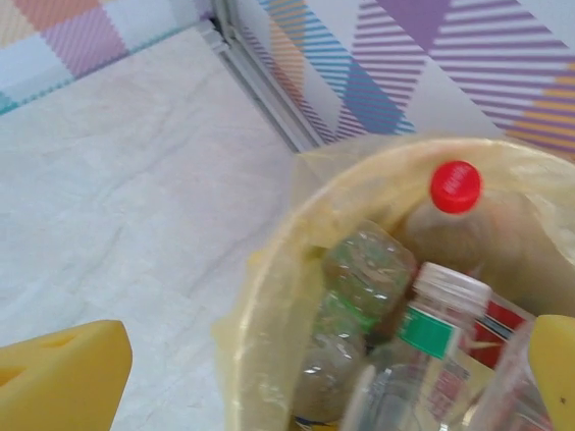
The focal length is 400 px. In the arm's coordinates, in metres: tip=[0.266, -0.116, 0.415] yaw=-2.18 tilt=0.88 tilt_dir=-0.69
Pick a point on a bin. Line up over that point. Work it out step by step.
Bin: pixel (267, 293)
Where the gripper would land: (305, 354)
Offset right in the image: about -0.020 m
Offset up in the image: about 0.029 m
Image right, in the arm's axes = (cos(yaw), sin(yaw)) = (cos(-2.18), sin(-2.18)) = (-0.572, -0.820)
Image up, in the arm's axes = (-sin(yaw), cos(yaw)) = (0.820, -0.572)
Move = offset right * image right + offset up * image up = -0.020 * (-0.572, -0.820) + 0.029 * (0.820, -0.572) = (0.035, 0.000) m
New position = tip + move = (0.266, -0.116) + (0.035, 0.000) = (0.301, -0.116) m
Length of the move = sqrt(0.035^2 + 0.000^2) = 0.035 m
Lined up before the move (within 0.02 m)? 0.035 >= 0.02, so no
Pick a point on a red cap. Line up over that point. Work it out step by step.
Red cap: pixel (456, 187)
Where the gripper would land: (305, 354)
Offset right in the image: about 0.085 m
Offset up in the image: about 0.088 m
Image right, in the arm's axes = (cos(yaw), sin(yaw)) = (cos(-2.18), sin(-2.18)) = (-0.572, -0.820)
Image up, in the arm's axes = (-sin(yaw), cos(yaw)) = (0.820, -0.572)
Move = offset right * image right + offset up * image up = 0.085 * (-0.572, -0.820) + 0.088 * (0.820, -0.572) = (0.024, -0.120) m
New position = tip + move = (0.266, -0.116) + (0.024, -0.120) = (0.290, -0.236) m
Length of the move = sqrt(0.024^2 + (-0.120)^2) = 0.122 m
Lined up before the move (within 0.02 m)? 0.122 >= 0.02, so no
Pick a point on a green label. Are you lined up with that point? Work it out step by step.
Green label: pixel (424, 332)
Where the gripper would land: (305, 354)
Offset right in the image: about 0.064 m
Offset up in the image: about 0.010 m
Image right, in the arm's axes = (cos(yaw), sin(yaw)) = (cos(-2.18), sin(-2.18)) = (-0.572, -0.820)
Image up, in the arm's axes = (-sin(yaw), cos(yaw)) = (0.820, -0.572)
Move = offset right * image right + offset up * image up = 0.064 * (-0.572, -0.820) + 0.010 * (0.820, -0.572) = (-0.028, -0.058) m
New position = tip + move = (0.266, -0.116) + (-0.028, -0.058) = (0.238, -0.174) m
Length of the move = sqrt((-0.028)^2 + (-0.058)^2) = 0.064 m
Lined up (within 0.02 m)? 0.064 >= 0.02, so no
